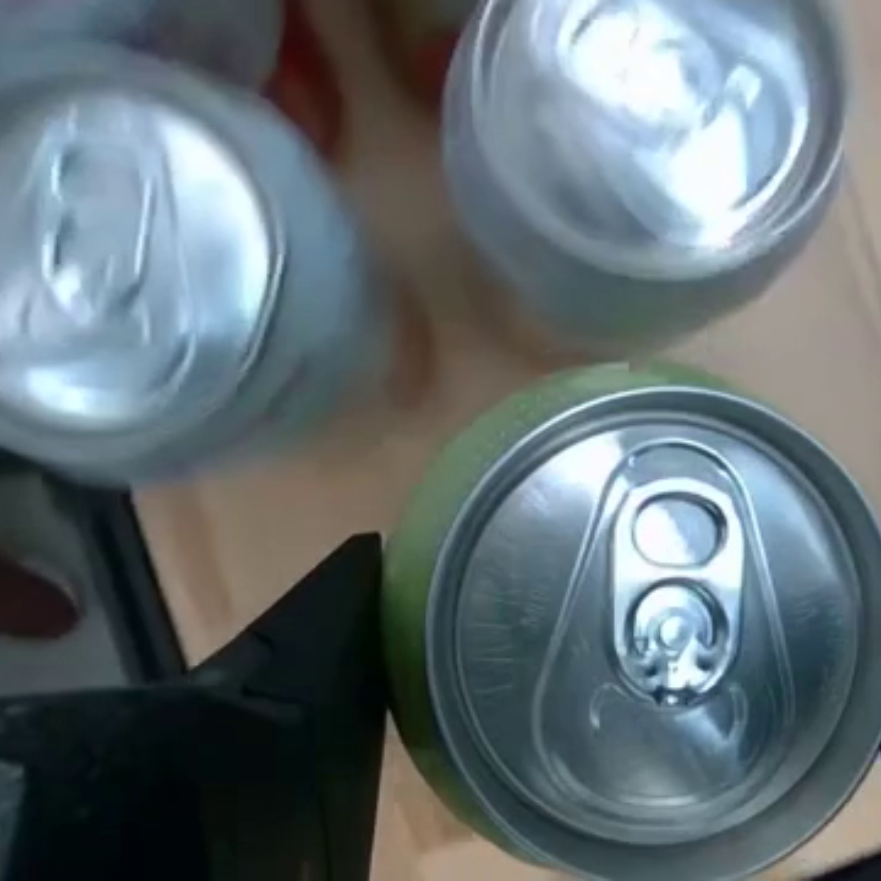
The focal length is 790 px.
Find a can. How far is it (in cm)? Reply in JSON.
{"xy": [135, 302], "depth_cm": 11.0}
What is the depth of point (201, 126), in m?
0.111
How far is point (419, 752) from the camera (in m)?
0.088
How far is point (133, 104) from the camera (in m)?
0.111
